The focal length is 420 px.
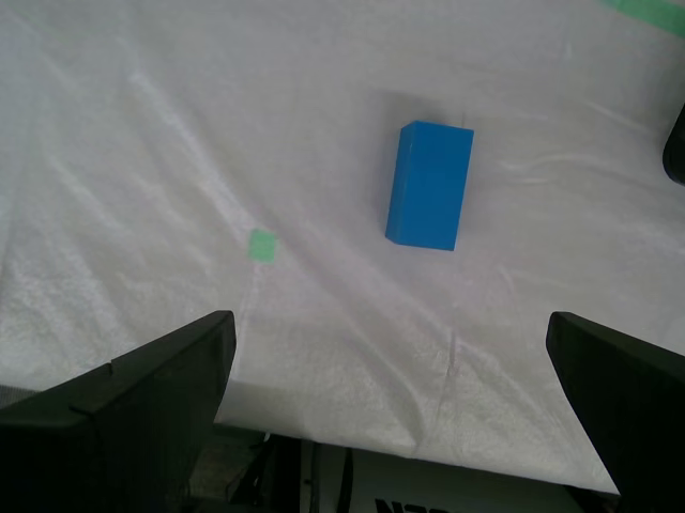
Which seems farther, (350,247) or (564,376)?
(350,247)

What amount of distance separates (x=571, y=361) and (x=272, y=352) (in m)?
0.250

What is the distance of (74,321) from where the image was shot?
29.3cm

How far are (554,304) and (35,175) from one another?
38.9cm

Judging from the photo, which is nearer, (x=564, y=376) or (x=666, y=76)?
(x=564, y=376)

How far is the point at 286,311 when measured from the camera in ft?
1.021

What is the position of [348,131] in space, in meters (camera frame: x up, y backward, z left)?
(0.090, -0.296, 0.002)

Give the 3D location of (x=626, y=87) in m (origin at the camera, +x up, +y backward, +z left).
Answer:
(0.130, -0.311, -0.207)

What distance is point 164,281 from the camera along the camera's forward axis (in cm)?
29.6

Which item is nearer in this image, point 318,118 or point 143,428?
point 143,428

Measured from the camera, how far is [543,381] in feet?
1.141

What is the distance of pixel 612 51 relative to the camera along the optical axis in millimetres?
305

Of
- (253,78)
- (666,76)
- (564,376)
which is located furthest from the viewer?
(666,76)

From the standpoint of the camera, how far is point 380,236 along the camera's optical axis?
31.1 centimetres

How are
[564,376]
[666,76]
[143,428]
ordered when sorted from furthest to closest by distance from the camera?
[666,76], [564,376], [143,428]

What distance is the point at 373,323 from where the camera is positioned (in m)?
0.322

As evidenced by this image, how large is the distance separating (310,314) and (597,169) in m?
0.247

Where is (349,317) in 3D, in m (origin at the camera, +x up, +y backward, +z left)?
(-0.044, -0.319, 0.001)

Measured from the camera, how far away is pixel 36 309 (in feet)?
0.946

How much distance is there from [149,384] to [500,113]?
11.95 inches

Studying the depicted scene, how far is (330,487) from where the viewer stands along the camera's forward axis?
51.5 cm

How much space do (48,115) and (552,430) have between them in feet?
1.476

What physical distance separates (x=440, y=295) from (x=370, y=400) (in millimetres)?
99
